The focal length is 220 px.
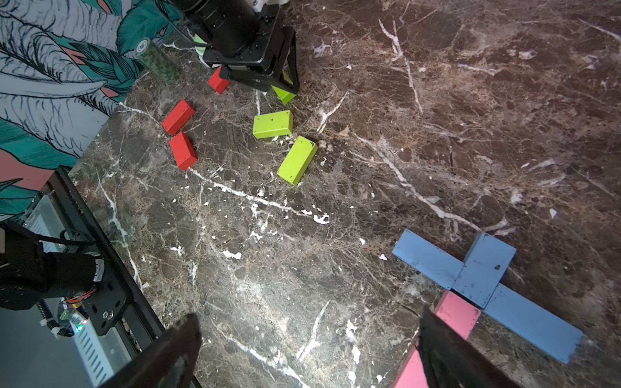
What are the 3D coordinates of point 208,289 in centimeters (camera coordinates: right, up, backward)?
(-13.9, -11.9, -30.7)

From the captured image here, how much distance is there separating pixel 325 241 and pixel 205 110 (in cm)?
32.2

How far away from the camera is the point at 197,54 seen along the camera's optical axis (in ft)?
1.50

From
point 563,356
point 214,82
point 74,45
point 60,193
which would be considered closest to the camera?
point 563,356

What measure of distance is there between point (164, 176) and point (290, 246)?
278 millimetres

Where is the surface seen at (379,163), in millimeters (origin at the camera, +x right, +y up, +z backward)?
(91, 42, -277)

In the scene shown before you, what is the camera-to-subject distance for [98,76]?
49.1 centimetres

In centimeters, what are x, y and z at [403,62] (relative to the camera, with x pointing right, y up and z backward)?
(13.4, 17.7, -30.3)

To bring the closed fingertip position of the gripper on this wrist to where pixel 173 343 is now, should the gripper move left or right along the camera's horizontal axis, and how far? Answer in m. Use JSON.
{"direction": "left", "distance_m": 0.048}

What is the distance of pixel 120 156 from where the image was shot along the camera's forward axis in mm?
450

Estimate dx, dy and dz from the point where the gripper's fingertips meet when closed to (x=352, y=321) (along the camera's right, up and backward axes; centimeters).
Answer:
(4.9, -7.5, -14.6)

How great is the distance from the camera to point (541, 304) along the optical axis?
0.20m

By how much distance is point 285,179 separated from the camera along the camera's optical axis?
0.30 metres

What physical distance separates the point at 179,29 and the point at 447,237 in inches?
26.08

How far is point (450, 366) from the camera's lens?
7.4 cm

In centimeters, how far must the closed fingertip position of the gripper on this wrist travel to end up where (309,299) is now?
17.7

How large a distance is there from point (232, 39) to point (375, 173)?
21.4cm

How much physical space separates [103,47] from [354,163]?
1.981 ft

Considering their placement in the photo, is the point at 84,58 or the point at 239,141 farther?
the point at 84,58

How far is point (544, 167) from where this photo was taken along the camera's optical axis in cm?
22.2

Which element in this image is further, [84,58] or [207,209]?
[84,58]

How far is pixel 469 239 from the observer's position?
0.745 feet

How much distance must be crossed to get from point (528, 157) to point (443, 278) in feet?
0.50

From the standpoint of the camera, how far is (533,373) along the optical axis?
18.8 centimetres

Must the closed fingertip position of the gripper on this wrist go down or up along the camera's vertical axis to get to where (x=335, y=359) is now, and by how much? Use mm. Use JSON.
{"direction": "down", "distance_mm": 112}

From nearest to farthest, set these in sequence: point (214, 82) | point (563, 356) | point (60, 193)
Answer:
1. point (563, 356)
2. point (214, 82)
3. point (60, 193)
